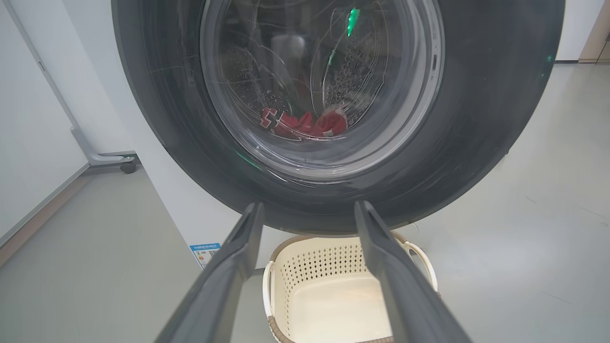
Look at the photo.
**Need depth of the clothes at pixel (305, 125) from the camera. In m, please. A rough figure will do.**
Close to 0.42 m.

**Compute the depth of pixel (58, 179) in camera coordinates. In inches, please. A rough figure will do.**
I'd estimate 30 in.

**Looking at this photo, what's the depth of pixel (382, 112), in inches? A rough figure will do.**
Roughly 15 in from the viewpoint.

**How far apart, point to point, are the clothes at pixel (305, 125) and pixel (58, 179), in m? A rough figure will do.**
Roughly 0.94 m.

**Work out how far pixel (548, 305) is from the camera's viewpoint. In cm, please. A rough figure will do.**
Pixel (548, 305) sits about 53 cm away.

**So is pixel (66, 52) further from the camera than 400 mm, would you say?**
yes

